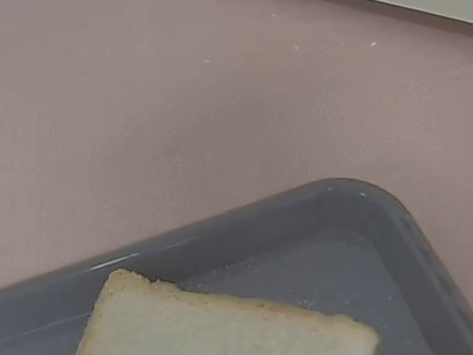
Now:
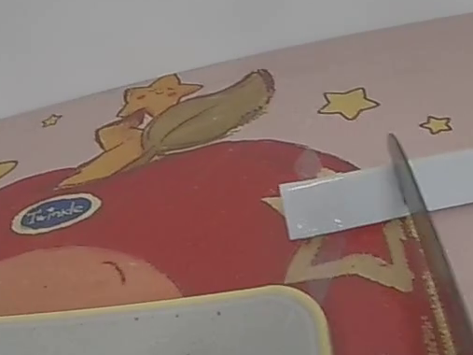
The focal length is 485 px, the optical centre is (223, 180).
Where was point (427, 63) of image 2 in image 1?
out of view
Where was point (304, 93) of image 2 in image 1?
out of view
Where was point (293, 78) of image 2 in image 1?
out of view
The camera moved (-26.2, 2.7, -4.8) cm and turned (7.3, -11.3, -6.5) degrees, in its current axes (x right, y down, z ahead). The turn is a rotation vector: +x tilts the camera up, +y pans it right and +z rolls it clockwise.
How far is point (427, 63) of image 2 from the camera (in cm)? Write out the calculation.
In image 1: out of view, so can't triangulate
Depth by eye ≈ 35.4 cm
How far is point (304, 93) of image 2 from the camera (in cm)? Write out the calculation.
In image 1: out of view, so can't triangulate
Depth by eye ≈ 36.2 cm
